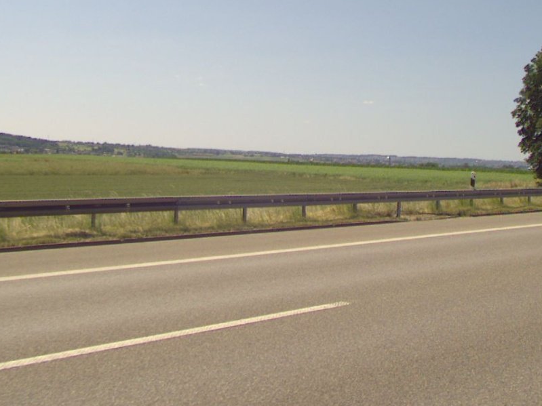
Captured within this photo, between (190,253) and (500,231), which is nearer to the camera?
(190,253)

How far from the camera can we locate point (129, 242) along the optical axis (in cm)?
1305

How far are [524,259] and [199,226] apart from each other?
6.72 m

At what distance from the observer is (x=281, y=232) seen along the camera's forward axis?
15.4 metres

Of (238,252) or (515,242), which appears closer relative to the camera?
(238,252)

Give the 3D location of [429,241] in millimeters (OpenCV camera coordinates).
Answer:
(3172, 741, 13632)

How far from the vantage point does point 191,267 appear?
10008 mm

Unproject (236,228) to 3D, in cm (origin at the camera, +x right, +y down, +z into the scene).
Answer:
(-78, 56, 1506)

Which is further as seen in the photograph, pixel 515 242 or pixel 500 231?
pixel 500 231

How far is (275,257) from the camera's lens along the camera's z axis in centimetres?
1115

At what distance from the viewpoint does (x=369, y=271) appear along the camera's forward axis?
981cm

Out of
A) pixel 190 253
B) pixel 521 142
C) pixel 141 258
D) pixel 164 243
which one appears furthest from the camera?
pixel 521 142

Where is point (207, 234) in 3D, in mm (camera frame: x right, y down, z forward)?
(-1355, 654, 14493)

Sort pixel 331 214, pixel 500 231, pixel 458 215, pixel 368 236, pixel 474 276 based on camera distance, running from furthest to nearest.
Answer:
1. pixel 458 215
2. pixel 331 214
3. pixel 500 231
4. pixel 368 236
5. pixel 474 276

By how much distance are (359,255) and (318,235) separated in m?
3.25

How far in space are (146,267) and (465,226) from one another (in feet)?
32.7

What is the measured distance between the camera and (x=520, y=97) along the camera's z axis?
200ft

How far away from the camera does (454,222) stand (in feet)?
60.3

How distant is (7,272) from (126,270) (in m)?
1.66

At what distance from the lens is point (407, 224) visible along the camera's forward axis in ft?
57.9

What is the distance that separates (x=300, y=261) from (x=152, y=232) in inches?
168

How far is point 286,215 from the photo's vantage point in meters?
17.4

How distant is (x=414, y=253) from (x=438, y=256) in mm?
418
